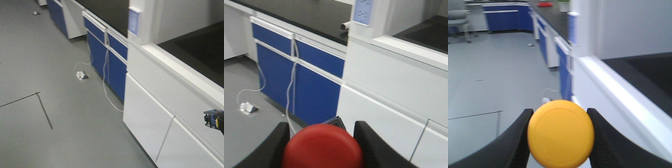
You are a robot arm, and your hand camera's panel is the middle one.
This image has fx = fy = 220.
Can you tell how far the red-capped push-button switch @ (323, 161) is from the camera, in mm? 92mm.
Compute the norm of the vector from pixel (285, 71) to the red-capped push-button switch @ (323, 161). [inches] 53.2in.
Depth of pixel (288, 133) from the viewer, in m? 0.105m.
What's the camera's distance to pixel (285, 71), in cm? 139.8cm.
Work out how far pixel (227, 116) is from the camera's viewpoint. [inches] 60.8in.
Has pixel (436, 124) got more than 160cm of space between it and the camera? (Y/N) N.
